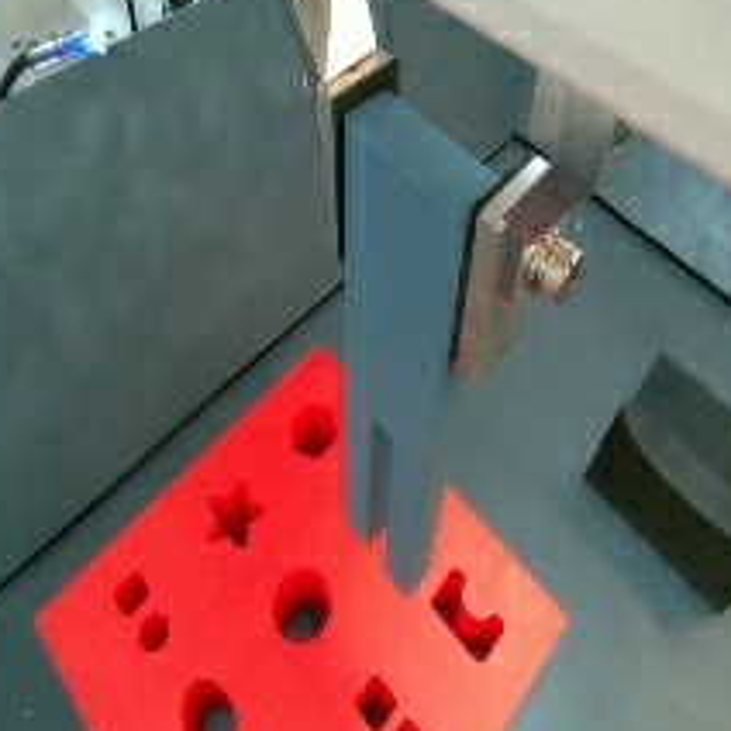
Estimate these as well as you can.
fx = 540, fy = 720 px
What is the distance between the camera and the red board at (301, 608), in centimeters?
36.2 cm

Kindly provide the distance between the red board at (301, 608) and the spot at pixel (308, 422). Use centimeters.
9.9 cm

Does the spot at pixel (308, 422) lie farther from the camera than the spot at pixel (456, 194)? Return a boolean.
true

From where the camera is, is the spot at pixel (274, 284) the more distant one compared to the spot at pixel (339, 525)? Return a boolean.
true

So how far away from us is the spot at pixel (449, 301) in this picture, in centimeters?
12.5 cm

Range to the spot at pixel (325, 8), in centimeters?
12.3 cm

